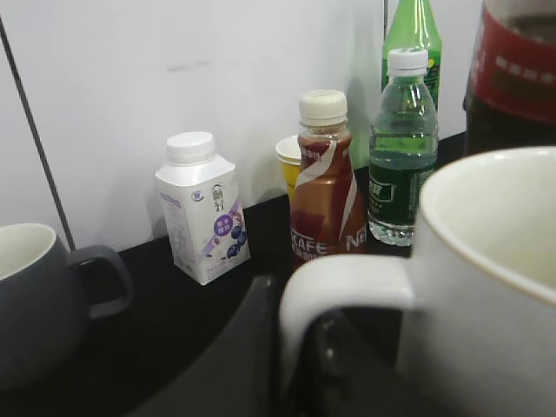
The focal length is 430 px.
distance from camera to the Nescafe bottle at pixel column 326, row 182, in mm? 287 mm
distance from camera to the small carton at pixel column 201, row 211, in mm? 340 mm
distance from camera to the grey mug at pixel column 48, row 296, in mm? 273 mm
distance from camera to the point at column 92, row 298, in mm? 357 mm
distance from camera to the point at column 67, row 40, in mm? 341 mm
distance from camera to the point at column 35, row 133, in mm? 350 mm
